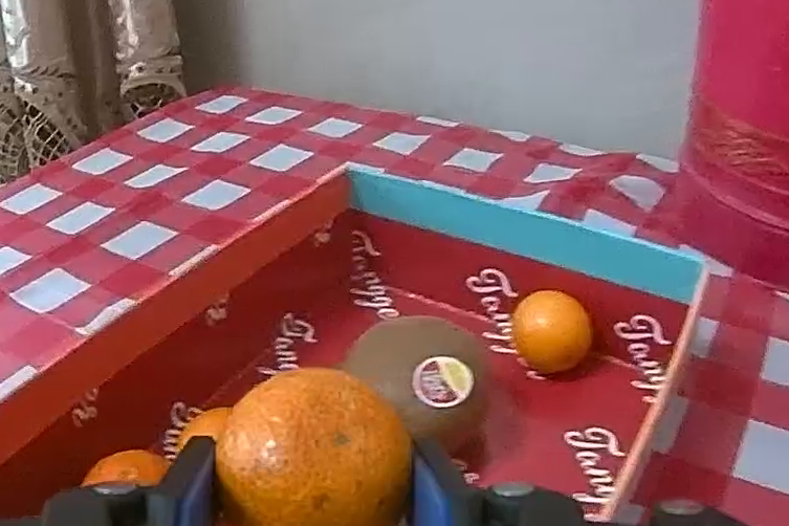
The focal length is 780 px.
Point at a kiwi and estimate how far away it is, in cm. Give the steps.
Pixel: (430, 366)
Edge pixels: (380, 323), (481, 423)
Size in the image = √((481 - 380)² + (423 - 323)²) = 142 px
Actual size ≈ 5.0 cm
Distance from the camera = focal length × actual size / size in the image = 780 × 5.0 / 142 = 27.5 cm
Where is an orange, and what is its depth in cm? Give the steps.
Pixel: (313, 451)
Edge pixels: (217, 467), (409, 467)
Size in the image = 409 - 217 = 192 px
Actual size ≈ 3.0 cm
Distance from the camera = focal length × actual size / size in the image = 780 × 3.0 / 192 = 12.2 cm
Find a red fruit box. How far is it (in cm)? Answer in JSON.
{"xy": [366, 247], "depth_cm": 36.5}
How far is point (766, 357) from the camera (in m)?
0.303
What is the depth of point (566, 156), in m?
0.484
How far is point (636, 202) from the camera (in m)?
0.418
